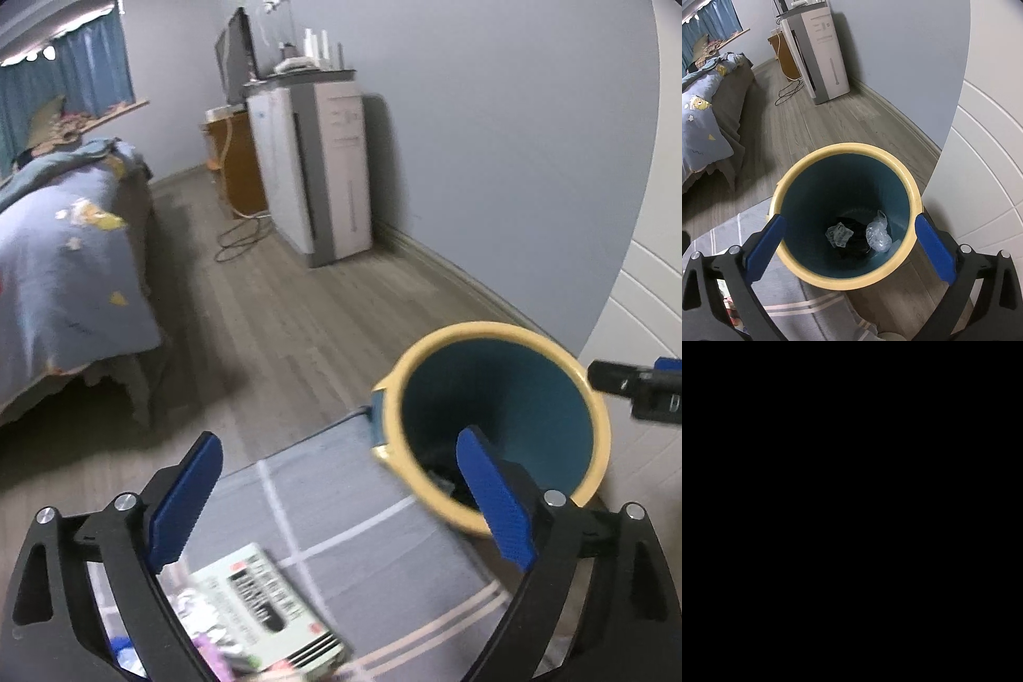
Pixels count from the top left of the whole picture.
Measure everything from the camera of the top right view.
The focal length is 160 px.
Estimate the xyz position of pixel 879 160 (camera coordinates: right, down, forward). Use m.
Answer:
(0.050, -0.018, 0.294)

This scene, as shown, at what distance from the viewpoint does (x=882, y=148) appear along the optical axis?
0.638m

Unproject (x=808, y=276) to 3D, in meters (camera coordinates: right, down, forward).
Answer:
(-0.063, 0.155, 0.192)

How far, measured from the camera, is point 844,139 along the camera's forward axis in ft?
2.294

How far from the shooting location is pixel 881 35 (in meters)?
0.428

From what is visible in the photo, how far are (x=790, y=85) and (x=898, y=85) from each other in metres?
1.042

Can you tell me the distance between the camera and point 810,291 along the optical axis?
20.7cm

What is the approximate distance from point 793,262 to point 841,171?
0.705 feet

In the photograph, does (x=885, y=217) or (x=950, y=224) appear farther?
(x=885, y=217)

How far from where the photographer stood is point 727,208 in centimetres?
60.9

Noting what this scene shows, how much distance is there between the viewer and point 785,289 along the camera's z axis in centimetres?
20.8

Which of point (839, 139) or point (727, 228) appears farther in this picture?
point (839, 139)

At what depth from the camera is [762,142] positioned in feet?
2.669

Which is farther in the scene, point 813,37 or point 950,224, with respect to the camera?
point 813,37

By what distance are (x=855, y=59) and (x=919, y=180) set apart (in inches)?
27.33

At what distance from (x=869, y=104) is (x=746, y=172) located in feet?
2.455

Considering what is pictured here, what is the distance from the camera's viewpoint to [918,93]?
0.465 meters
